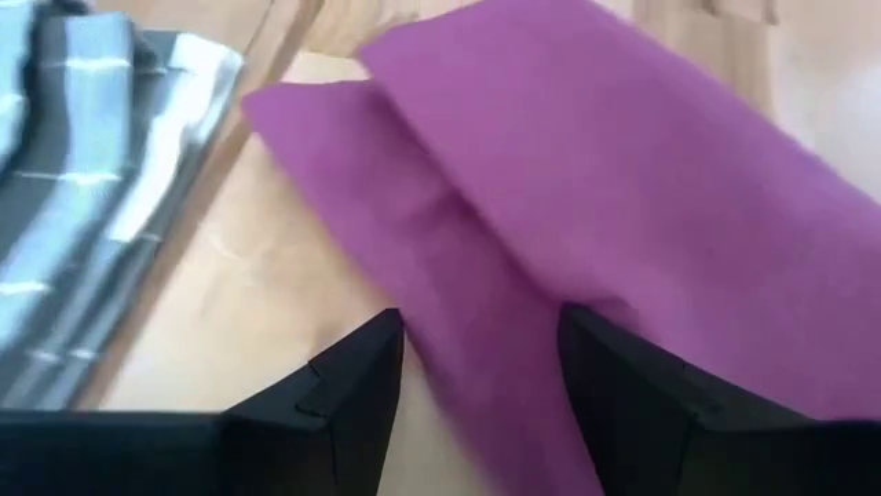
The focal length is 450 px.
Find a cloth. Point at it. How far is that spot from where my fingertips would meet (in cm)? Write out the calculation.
Where the fingertips would meet: at (485, 330), depth ≈ 11.0 cm
Cloth: at (668, 218), depth ≈ 11.9 cm
Ahead = object depth - fingertip depth = 11.9 - 11.0 = 0.9 cm
Right of the fingertips ≈ 5.0 cm
Down from the fingertips ≈ -2.8 cm
Straight-line distance = √(ahead² + right² + down²) = √(0.9² + 5.0² + (-2.8)²) = 5.8 cm
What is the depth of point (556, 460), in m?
0.105
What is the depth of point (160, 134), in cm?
14.8
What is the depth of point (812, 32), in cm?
17.7
